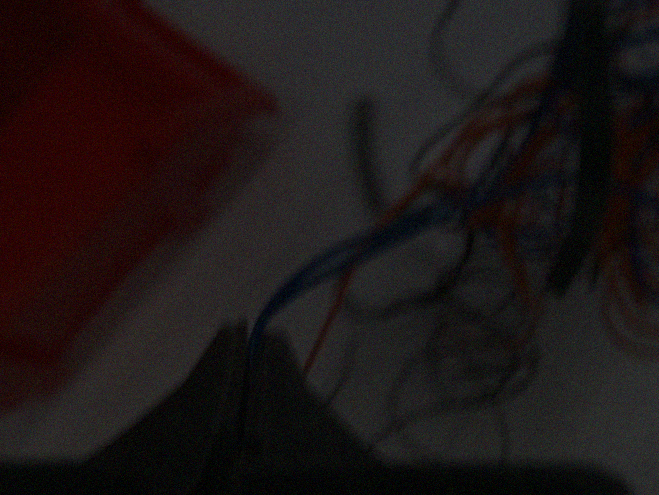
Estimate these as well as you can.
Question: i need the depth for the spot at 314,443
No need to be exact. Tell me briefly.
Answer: It's 81 mm away.

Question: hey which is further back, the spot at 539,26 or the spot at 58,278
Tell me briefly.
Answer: The spot at 539,26 is more distant.

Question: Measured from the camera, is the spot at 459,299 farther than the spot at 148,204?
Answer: yes

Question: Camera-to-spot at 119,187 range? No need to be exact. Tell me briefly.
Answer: 210 mm.

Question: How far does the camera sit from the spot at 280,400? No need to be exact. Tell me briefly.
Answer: About 97 mm.

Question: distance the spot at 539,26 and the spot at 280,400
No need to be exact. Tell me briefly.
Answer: My estimate is 257 mm.

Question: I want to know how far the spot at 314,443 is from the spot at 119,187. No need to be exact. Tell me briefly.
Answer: It's about 151 mm.

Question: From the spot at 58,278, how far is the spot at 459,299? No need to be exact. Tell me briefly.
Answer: Roughly 156 mm in a straight line.

